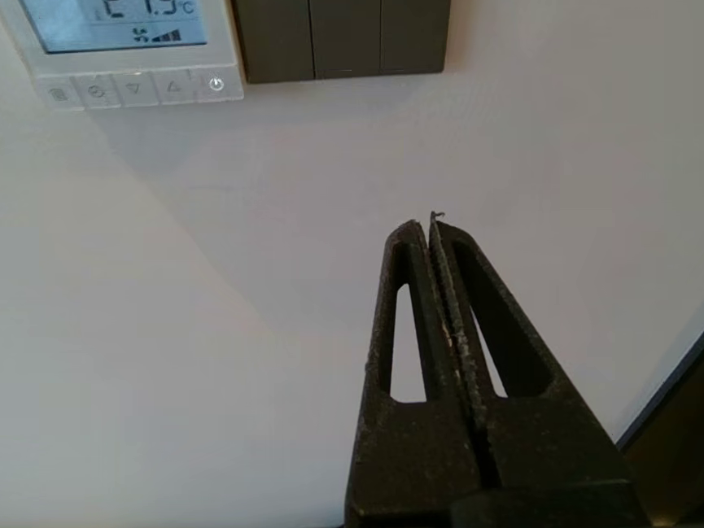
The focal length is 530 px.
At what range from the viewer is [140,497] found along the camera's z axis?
1.820 ft

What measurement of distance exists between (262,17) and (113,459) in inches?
17.62

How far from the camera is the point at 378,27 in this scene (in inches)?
8.26

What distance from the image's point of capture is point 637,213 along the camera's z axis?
0.324 m

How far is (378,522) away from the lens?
0.068 metres

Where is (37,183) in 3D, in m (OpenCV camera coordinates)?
(-0.170, -0.044, 0.285)

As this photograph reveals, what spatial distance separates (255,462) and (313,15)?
430 millimetres

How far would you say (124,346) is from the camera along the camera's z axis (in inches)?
15.12

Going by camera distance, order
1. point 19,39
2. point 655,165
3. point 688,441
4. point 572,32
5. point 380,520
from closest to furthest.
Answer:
point 380,520 → point 19,39 → point 572,32 → point 655,165 → point 688,441

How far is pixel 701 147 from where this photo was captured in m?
0.295

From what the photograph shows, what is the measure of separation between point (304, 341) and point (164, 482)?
268 mm

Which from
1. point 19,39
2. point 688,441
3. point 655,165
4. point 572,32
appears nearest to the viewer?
point 19,39

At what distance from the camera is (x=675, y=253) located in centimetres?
34.9

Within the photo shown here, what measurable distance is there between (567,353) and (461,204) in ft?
0.602

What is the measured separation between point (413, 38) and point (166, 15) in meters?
0.096

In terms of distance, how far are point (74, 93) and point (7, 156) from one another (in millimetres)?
85

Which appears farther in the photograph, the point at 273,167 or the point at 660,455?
the point at 660,455

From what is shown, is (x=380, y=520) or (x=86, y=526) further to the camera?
(x=86, y=526)

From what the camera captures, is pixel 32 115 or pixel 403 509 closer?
pixel 403 509

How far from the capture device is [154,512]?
22.90 inches

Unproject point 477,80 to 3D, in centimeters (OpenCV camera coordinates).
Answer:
(6.2, -9.1, 26.0)

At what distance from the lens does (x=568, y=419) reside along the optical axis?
78 mm

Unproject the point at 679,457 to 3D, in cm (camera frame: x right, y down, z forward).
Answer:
(35.2, 20.8, 56.0)
